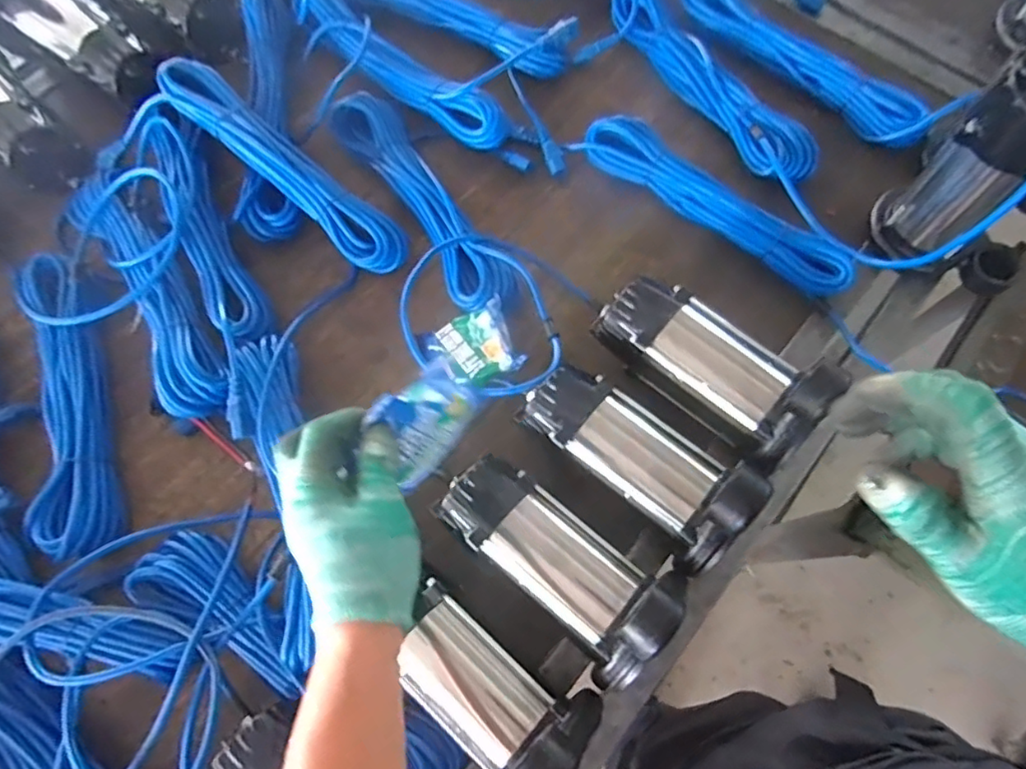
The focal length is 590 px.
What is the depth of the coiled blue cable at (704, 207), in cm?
72.4
